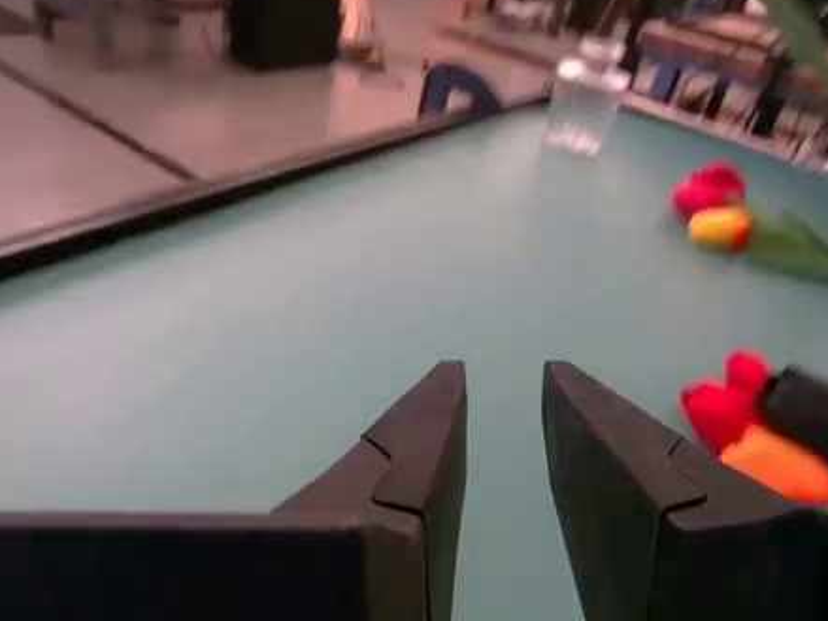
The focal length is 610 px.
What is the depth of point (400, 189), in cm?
47.5
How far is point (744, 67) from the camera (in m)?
1.55
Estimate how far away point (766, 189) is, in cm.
61.2
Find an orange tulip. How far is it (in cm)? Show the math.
Position in the image: (721, 225)
Opposite edges: (689, 228), (751, 228)
Span in pixels = 751 − 689 = 62 px
Actual span ≈ 4.7 cm
Distance from the camera = focal length × actual span ÷ span in pixels = 610 × 4.7 ÷ 62 = 46.2 cm
